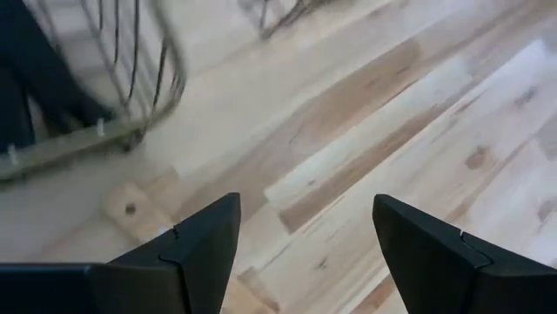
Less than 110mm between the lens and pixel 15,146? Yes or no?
no

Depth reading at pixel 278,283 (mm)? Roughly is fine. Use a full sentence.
Pixel 278,283 is at a depth of 240mm.

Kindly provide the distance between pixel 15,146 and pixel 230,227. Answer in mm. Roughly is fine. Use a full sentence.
In the real scene, pixel 15,146 and pixel 230,227 are separated by 145mm, point to point.

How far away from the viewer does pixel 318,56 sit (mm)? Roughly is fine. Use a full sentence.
Pixel 318,56 is at a depth of 277mm.

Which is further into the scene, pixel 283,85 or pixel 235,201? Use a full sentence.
In terms of distance to the camera, between pixel 283,85 and pixel 235,201 the larger belongs to pixel 283,85.

